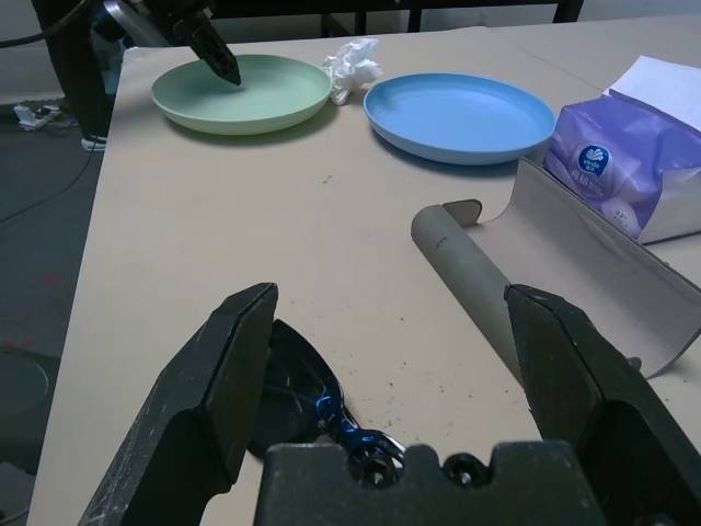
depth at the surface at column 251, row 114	44.9 centimeters
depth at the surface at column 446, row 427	20.3 centimeters
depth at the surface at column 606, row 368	8.0 centimeters
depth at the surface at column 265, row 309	11.4 centimeters
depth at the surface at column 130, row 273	26.8 centimeters
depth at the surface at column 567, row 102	51.3 centimeters
